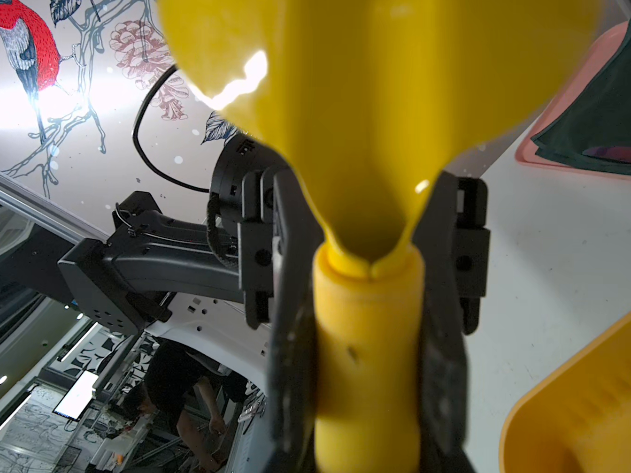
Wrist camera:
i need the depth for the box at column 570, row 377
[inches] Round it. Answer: ~9 in
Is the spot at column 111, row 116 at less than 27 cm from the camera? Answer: no
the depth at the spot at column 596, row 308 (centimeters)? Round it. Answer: ~29 cm
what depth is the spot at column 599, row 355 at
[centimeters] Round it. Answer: ~23 cm
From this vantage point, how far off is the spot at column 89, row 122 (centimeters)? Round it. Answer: ~67 cm
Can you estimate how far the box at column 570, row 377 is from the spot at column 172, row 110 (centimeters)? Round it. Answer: ~72 cm
